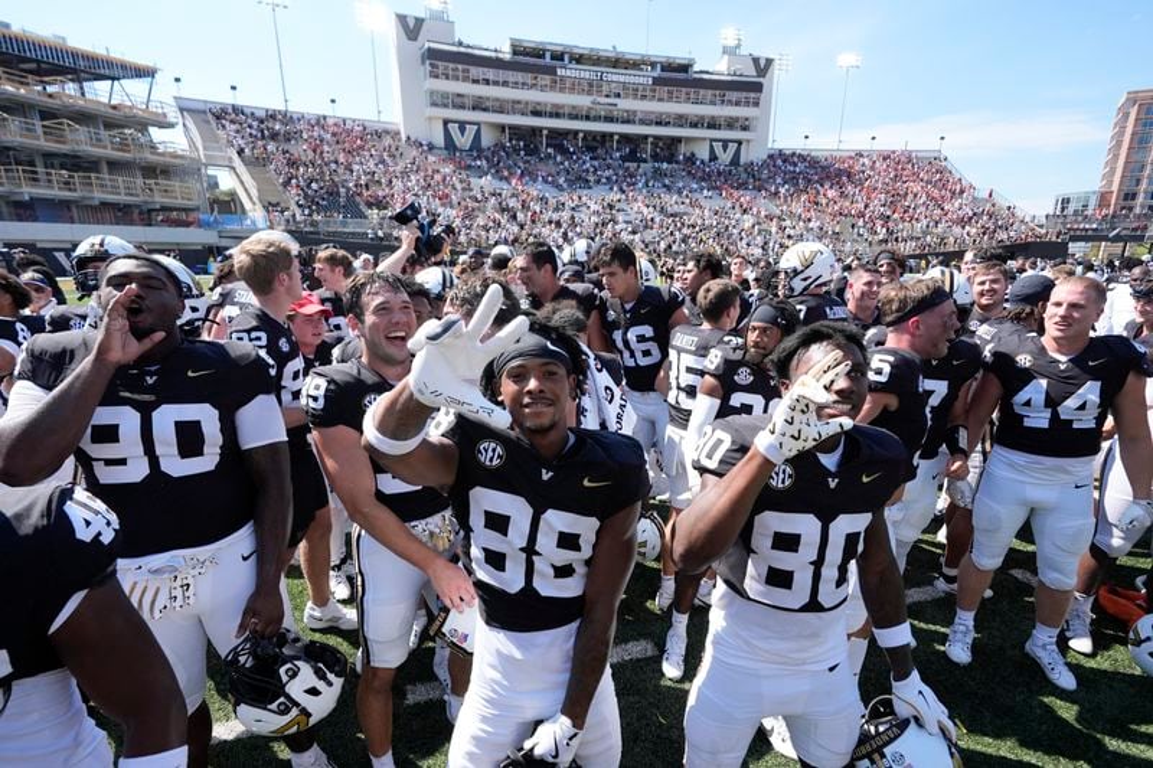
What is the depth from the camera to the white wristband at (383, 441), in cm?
199.0
